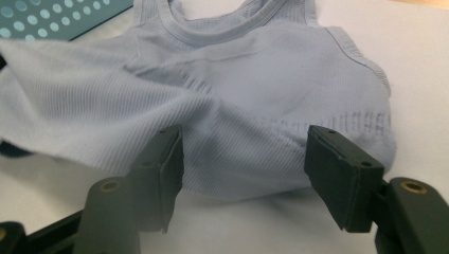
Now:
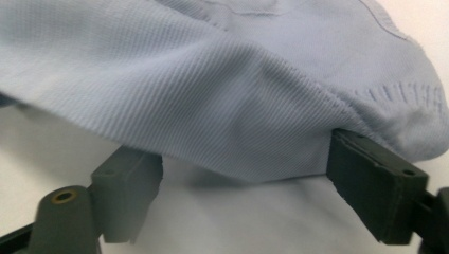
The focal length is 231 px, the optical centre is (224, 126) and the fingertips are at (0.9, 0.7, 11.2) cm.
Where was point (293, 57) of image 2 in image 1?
[259, 97]
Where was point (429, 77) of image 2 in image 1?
[375, 104]
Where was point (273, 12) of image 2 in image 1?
[251, 51]
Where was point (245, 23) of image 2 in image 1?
[224, 68]
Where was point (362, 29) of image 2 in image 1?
[326, 60]
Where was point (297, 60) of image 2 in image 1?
[260, 100]
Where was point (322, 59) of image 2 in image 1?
[284, 96]
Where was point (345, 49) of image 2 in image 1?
[308, 82]
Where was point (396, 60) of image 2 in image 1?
[352, 89]
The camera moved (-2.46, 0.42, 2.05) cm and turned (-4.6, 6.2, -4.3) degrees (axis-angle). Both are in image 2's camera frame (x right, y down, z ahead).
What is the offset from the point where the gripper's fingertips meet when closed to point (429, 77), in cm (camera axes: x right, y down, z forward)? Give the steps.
In image 1: (375, 104)
Lens distortion: small
With the camera's turn undone = (375, 104) rotated by (4.6, -6.2, 4.3) degrees = (344, 97)
Parallax in x = 344 - 429 = -85 px
Pixels from centre = 344 - 224 = 120 px
Depth = (focal length · move right - pixels from centre · move ahead) / parallax = (231 · (-2.46) - 120 · 2.05) / (-85) = (-568.26 - 246) / (-85) = -814.26 / (-85) = 9.6 cm
Right of the camera = (x - centre x) · depth / focal length = (429 - 224) · 9.6 / 231 = 8.5 cm
Down from the camera = (y - centre y) · depth / focal length = (77 - 126) · 9.6 / 231 = -2.0 cm
Offset = (right, down, depth) - fingertips = (8.5, -2.0, 9.6) - (0.9, 0.7, 11.2) = (7.6, -2.7, -1.6) cm
If I closed now, would that point be between the fingertips? no
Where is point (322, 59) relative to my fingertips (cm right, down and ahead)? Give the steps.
In image 1: (284, 96)
Lens distortion: small
With the camera's turn undone = (284, 96) rotated by (4.6, -6.2, 4.3) degrees = (261, 81)
Parallax in x = 261 - 322 = -61 px
Pixels from centre = 261 - 224 = 37 px
Depth = (focal length · move right - pixels from centre · move ahead) / parallax = (231 · (-2.46) - 37 · 2.05) / (-61) = (-568.26 - 75.85) / (-61) = -644.11 / (-61) = 10.6 cm
Right of the camera = (x - centre x) · depth / focal length = (322 - 224) · 10.6 / 231 = 4.5 cm
Down from the camera = (y - centre y) · depth / focal length = (59 - 126) · 10.6 / 231 = -3.1 cm
Offset = (right, down, depth) - fingertips = (4.5, -3.1, 10.6) - (0.9, 0.7, 11.2) = (3.6, -3.8, -0.6) cm
If I closed now, would that point be between the fingertips? no
